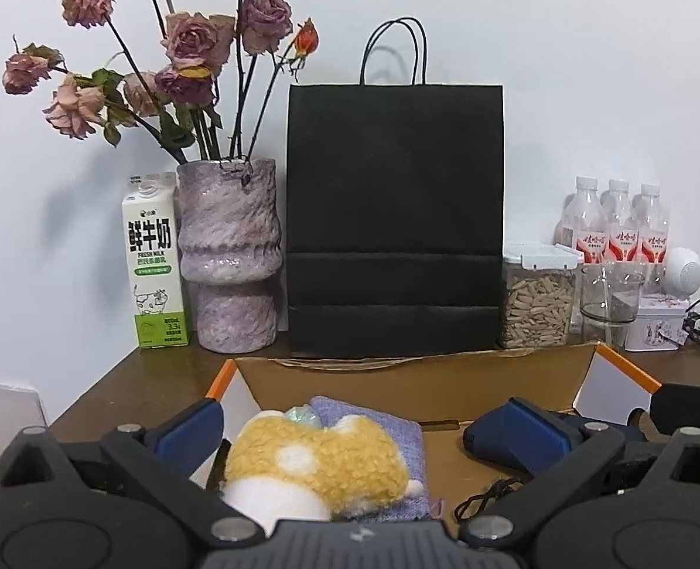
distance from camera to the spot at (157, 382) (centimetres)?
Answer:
Maybe 46.5 centimetres.
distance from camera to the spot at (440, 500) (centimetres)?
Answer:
Maybe 27.4 centimetres.
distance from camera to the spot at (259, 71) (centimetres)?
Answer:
Maybe 56.0 centimetres.
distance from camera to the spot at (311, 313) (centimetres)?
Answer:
Maybe 52.7 centimetres.
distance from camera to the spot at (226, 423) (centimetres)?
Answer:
Maybe 29.0 centimetres.
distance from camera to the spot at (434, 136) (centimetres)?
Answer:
Maybe 47.9 centimetres.
